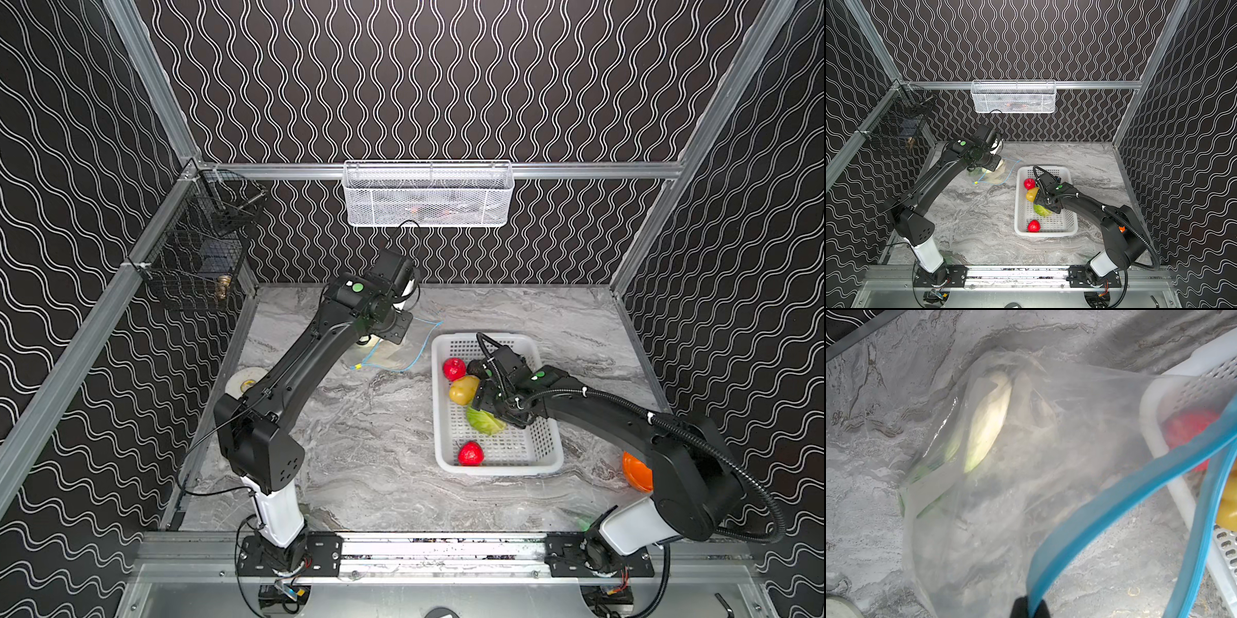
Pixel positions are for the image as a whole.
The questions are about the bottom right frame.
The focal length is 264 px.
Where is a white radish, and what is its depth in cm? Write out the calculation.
Location: (988, 423)
Opposite edges: (971, 418), (1000, 428)
Apparent size = √((1000 - 971)² + (428 - 418)²) = 31 px
Physical size ≈ 3.9 cm
Depth = focal length · physical size / apparent size = 264 · 3.9 / 31 = 33.2 cm
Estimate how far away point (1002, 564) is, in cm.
34.2
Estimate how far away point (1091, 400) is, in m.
0.334
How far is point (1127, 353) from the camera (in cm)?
33.0
